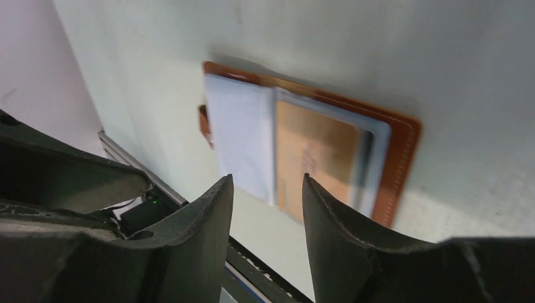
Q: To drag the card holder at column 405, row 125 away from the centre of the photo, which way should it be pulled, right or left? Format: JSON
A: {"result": "right"}
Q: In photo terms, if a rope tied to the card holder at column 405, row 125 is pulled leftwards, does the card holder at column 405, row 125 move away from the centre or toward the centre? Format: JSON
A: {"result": "toward the centre"}
